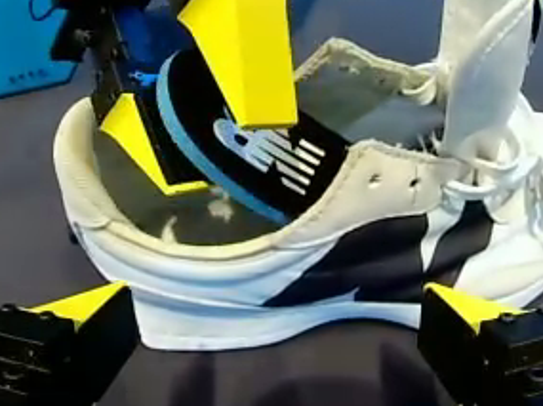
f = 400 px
From the lens, the spot at pixel [406, 16] is about 36.8cm away.
The spot at pixel [406, 16] lies at a distance from the spot at pixel [282, 206] of about 34.4cm.
Looking through the camera, the spot at pixel [382, 119] is about 16.6cm away.
From where the picture was taken, the spot at pixel [300, 317] is about 18.0cm away.
The direct distance between the spot at pixel [300, 317] and the spot at pixel [63, 130] works out to 12.7cm.
From the viewpoint of this photo, the spot at pixel [159, 267] is 14.2cm away.
Looking at the spot at pixel [2, 98] and the spot at pixel [63, 130], the one further back is the spot at pixel [2, 98].
Going straight from the spot at pixel [159, 267] to the spot at pixel [2, 98] covers 35.9cm.
